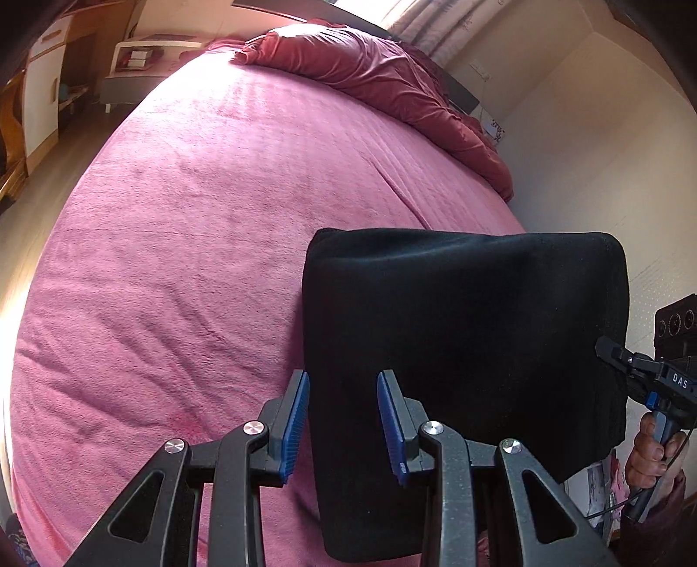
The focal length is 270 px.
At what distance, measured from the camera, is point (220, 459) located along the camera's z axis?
6.0 cm

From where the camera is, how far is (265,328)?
0.212 metres

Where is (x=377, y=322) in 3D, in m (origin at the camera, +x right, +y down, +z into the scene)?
(0.023, 0.012, 0.174)

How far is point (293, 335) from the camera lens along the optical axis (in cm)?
22.4

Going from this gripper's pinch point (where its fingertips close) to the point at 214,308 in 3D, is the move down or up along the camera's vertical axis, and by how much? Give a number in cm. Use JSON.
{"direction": "up", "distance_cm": 3.2}

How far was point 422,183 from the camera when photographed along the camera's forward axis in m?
0.562

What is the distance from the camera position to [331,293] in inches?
7.66

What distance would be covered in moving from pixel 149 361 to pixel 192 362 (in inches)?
1.39

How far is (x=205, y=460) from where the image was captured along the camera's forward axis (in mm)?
64

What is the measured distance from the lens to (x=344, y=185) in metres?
0.376

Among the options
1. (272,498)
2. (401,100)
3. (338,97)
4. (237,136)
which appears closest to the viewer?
(272,498)

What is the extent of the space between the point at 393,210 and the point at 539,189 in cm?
193.6

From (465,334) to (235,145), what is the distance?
1.218ft

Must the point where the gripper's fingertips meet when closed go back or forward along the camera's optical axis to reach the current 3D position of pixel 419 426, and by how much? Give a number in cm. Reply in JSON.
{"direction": "back", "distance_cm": 5.1}

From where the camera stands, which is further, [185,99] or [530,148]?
[530,148]

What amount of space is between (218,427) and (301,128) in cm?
49.4

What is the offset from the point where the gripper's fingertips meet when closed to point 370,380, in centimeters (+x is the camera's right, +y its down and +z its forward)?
(1.8, 1.3, 3.2)

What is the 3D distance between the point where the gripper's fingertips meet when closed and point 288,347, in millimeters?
96

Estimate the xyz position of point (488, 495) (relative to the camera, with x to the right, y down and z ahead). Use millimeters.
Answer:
(45, 59, 58)

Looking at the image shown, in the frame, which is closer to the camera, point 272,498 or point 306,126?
point 272,498

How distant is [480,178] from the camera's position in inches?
44.93

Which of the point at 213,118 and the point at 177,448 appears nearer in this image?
the point at 177,448

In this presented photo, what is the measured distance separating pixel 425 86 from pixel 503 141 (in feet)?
4.583

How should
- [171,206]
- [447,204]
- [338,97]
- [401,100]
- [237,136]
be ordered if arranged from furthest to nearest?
[401,100], [338,97], [447,204], [237,136], [171,206]

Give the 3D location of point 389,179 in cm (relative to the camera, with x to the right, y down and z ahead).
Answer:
(9.1, -24.2, 47.2)

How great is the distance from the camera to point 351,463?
14.6 centimetres

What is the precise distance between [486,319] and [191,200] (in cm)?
28.9
